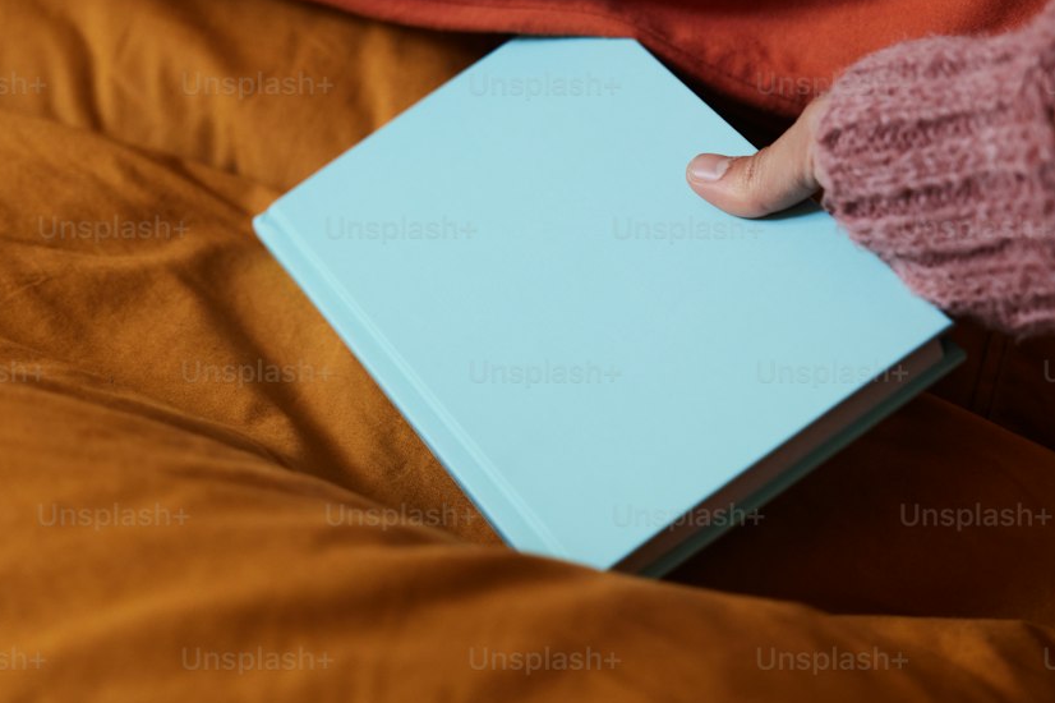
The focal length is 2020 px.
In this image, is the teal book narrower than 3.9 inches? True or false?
false
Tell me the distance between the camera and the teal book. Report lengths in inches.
26.6
